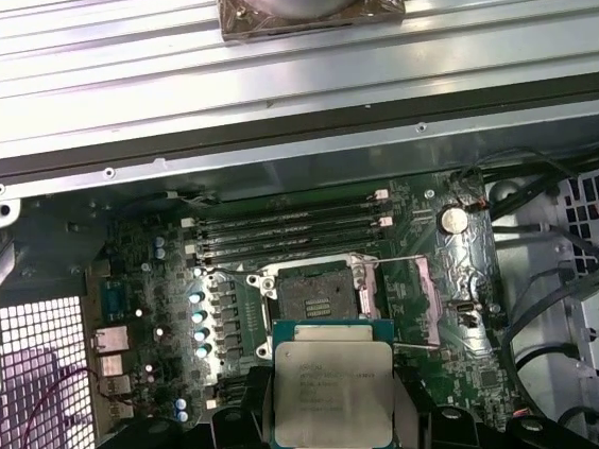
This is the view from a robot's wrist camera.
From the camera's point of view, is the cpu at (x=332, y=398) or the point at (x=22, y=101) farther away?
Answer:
The point at (x=22, y=101)
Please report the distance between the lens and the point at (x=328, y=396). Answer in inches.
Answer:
Around 6.1 inches
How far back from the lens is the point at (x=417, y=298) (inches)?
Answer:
Around 12.7 inches
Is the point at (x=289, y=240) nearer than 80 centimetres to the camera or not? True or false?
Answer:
True
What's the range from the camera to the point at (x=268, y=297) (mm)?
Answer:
Around 324 millimetres
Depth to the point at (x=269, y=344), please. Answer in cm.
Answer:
Around 31.9 centimetres
